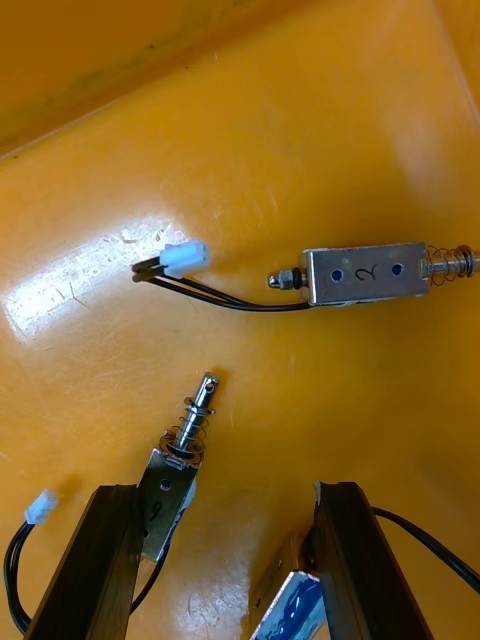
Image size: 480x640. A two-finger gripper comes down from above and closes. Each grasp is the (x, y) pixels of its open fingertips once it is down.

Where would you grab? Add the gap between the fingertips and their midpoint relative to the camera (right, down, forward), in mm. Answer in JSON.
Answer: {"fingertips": [[113, 453], [232, 487]], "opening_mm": 37, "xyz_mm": [-17, 48, 117]}

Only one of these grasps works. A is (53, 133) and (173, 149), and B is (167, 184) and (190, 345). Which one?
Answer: B

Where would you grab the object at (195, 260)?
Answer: [[167, 213], [195, 320]]

